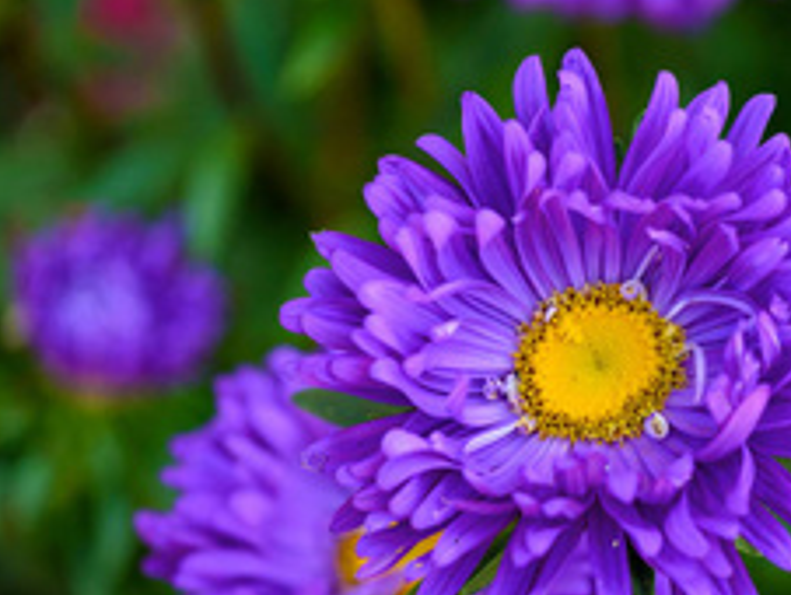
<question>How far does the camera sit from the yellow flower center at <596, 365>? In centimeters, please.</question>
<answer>About 29.6cm.</answer>
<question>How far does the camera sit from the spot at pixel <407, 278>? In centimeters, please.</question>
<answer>About 27.2cm.</answer>
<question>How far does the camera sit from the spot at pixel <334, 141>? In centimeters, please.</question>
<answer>About 47.2cm.</answer>
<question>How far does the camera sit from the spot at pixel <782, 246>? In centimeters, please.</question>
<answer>About 26.2cm.</answer>
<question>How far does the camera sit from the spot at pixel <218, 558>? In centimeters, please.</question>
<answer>About 29.7cm.</answer>
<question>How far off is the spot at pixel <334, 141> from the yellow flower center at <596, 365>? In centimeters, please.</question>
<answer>About 18.7cm.</answer>
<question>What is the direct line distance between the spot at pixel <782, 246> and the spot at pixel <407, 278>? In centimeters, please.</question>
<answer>About 4.0cm.</answer>
